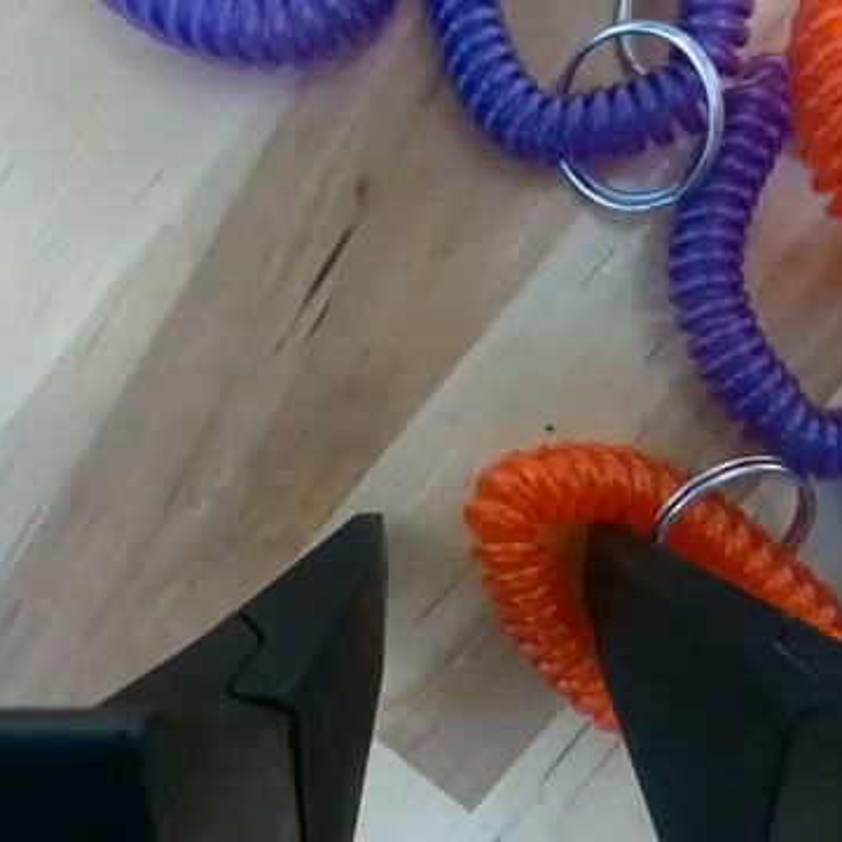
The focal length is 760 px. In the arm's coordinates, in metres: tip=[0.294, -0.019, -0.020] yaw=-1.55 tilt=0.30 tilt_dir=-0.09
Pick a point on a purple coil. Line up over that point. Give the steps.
Purple coil: at (840, 443)
Spot straight below the gripper: (482, 558)
Gap right in the picture ≈ 0.037 m
Gap up in the picture ≈ 0.018 m
Picture right, in the arm's axes = (cos(yaw), sin(yaw)) = (cos(-1.55), sin(-1.55)) = (0.021, -1.000)
Picture up, in the arm's axes = (-sin(yaw), cos(yaw)) = (1.000, 0.021)
Move = gap right × picture right + gap up × picture up = 0.037 × (0.021, -1.000) + 0.018 × (1.000, 0.021) = (0.019, -0.037) m
New position = tip + move = (0.294, -0.019) + (0.019, -0.037) = (0.313, -0.056) m
Distance to move = √(0.019² + (-0.037)²) = 0.042 m
Lined up already (within 0.02 m)? 0.042 ≥ 0.02, so no
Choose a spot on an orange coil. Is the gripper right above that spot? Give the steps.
Orange coil: at (564, 487)
Spot straight below the gripper: (482, 558)
Gap right in the picture ≈ 0.006 m
Gap up in the picture ≈ 0.013 m
Picture right, in the arm's axes = (cos(yaw), sin(yaw)) = (cos(-1.55), sin(-1.55)) = (0.021, -1.000)
Picture up, in the arm's axes = (-sin(yaw), cos(yaw)) = (1.000, 0.021)
Move = gap right × picture right + gap up × picture up = 0.006 × (0.021, -1.000) + 0.013 × (1.000, 0.021) = (0.013, -0.006) m
New position = tip + move = (0.294, -0.019) + (0.013, -0.006) = (0.307, -0.025) m
Distance to move = √(0.013² + (-0.006)²) = 0.014 m
Lined up (within 0.02 m)? 0.014 < 0.02, so yes
